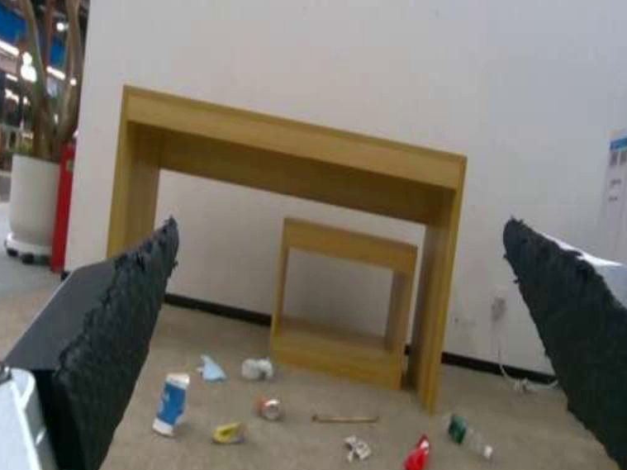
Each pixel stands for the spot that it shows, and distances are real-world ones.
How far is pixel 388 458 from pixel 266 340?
34.93 inches

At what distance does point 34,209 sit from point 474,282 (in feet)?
8.38

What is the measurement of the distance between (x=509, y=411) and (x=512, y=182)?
36.71 inches

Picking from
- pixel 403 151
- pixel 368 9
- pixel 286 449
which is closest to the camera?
pixel 286 449

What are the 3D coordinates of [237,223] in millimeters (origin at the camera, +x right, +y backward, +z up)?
(-421, -2181, 47)

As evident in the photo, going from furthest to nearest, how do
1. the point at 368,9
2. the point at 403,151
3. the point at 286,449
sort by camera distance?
the point at 368,9 > the point at 403,151 > the point at 286,449

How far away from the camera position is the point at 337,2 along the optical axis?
2.12m

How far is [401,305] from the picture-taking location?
5.827 ft

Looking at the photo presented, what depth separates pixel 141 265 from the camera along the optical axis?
0.09 m

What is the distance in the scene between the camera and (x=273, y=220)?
2.18m

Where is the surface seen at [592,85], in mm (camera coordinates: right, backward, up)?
(1488, -2125, 599)

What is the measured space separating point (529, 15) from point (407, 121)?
0.77 m

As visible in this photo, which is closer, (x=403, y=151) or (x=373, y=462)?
(x=373, y=462)

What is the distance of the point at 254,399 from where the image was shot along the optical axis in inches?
54.00

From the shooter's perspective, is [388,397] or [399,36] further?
[399,36]

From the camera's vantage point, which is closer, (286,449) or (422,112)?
(286,449)

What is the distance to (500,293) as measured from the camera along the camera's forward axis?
217.3cm

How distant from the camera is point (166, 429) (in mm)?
1080

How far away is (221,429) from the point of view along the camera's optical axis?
1.12m

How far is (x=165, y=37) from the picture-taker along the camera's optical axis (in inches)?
83.86

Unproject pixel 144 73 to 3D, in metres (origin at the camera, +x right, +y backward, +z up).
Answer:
(-0.920, -2.139, 0.654)

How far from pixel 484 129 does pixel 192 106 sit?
1.51 meters

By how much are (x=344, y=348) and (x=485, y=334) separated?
895mm
